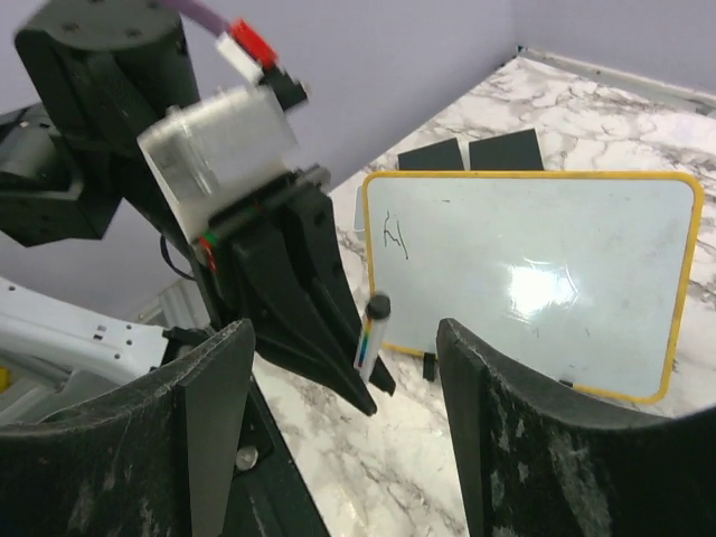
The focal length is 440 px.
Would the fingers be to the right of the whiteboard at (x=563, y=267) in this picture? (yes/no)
no
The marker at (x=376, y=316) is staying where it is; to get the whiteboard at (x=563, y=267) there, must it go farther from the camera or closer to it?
closer
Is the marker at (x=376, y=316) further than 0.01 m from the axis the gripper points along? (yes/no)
yes
